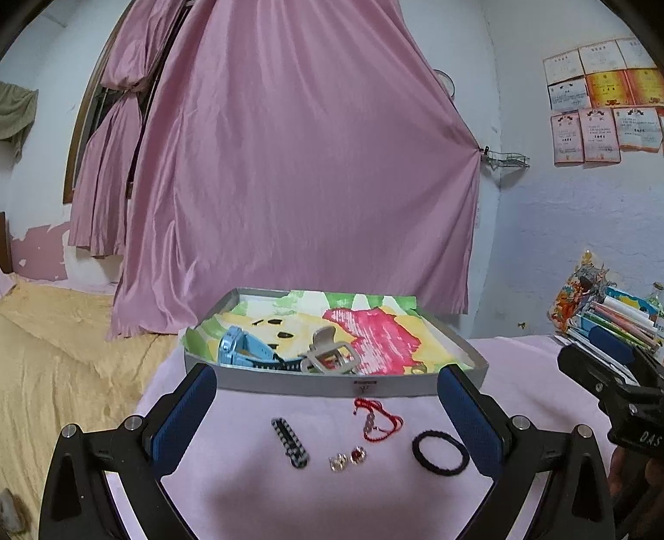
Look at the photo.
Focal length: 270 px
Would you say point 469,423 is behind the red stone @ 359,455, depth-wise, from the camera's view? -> Nope.
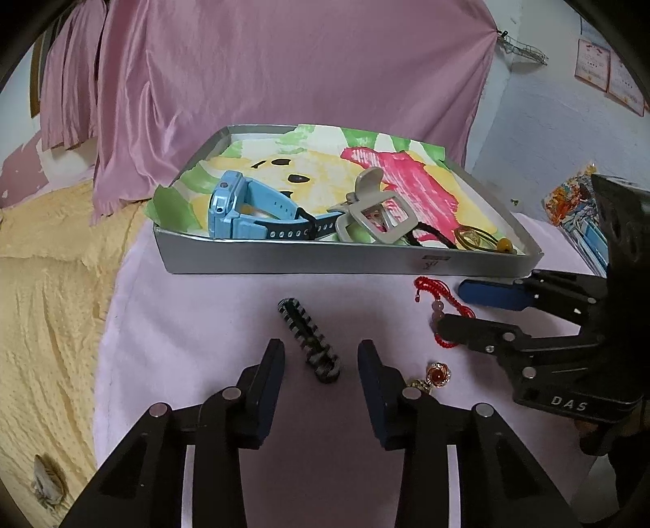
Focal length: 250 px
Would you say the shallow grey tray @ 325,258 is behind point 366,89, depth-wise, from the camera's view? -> Nope.
